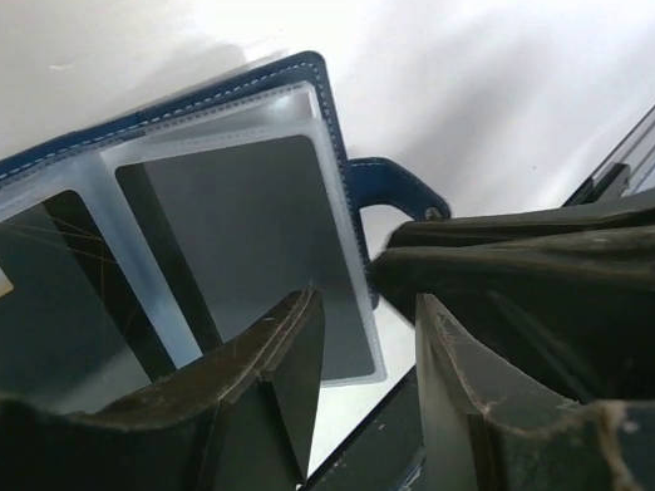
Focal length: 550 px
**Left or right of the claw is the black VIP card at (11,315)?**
Left!

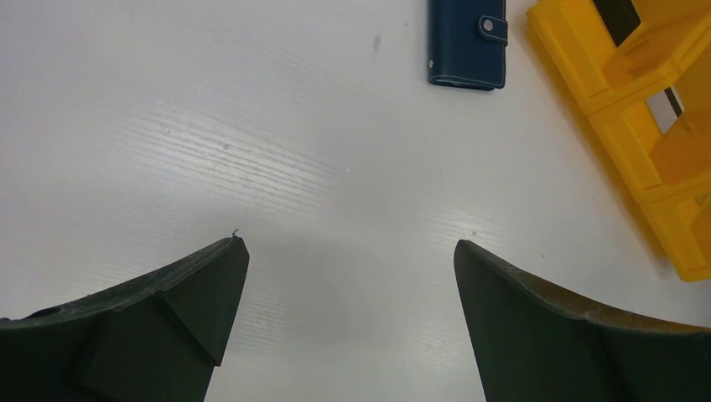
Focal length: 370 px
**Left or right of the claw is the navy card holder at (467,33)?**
Right!

